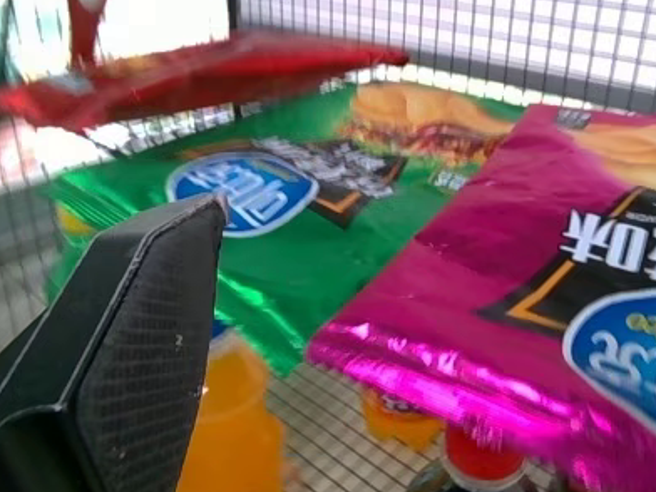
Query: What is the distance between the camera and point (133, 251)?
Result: From where the picture was taken, point (133, 251) is about 7.7 centimeters away.
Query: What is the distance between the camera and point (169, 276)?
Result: From where the picture was taken, point (169, 276) is about 8.1 centimeters away.
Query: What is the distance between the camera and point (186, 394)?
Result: From where the picture was taken, point (186, 394) is about 8.4 centimeters away.
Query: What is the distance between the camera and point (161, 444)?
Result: From where the picture was taken, point (161, 444) is about 7.7 centimeters away.
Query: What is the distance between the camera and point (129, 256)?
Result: From where the picture was taken, point (129, 256) is about 7.6 centimeters away.
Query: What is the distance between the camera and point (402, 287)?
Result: From where the picture was taken, point (402, 287) is about 16.0 centimeters away.
